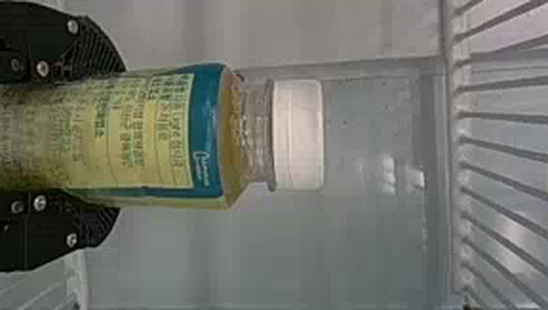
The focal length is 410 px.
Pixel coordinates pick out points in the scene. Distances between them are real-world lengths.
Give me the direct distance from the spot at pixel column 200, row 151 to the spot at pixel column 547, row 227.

About 276 millimetres.

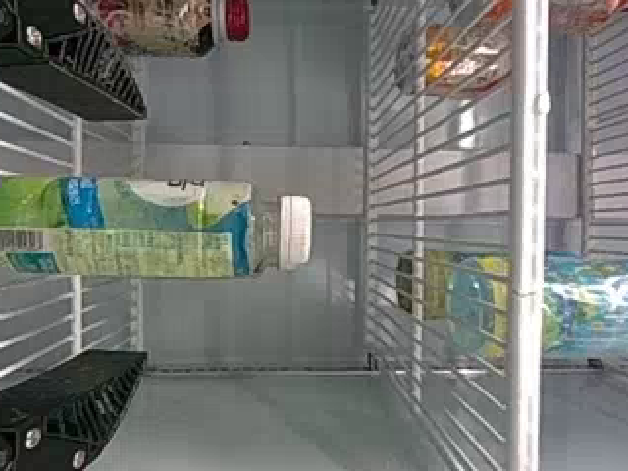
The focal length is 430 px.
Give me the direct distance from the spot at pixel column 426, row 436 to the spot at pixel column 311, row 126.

About 370 millimetres.

